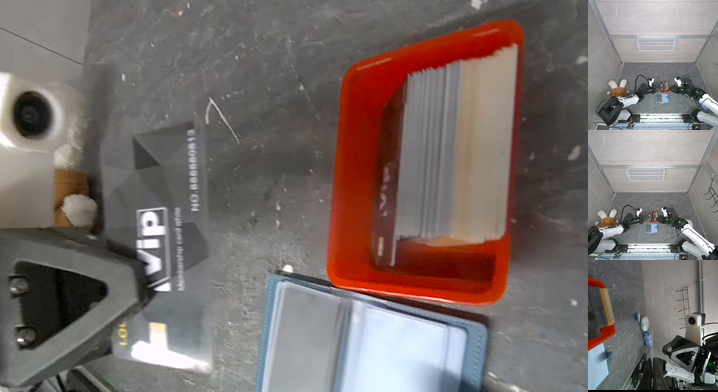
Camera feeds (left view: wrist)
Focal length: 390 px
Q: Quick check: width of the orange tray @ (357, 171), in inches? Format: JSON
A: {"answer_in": 3.8}
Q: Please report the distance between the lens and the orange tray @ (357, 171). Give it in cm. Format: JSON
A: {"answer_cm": 25.7}
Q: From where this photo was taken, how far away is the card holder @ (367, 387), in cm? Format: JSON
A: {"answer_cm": 25.7}
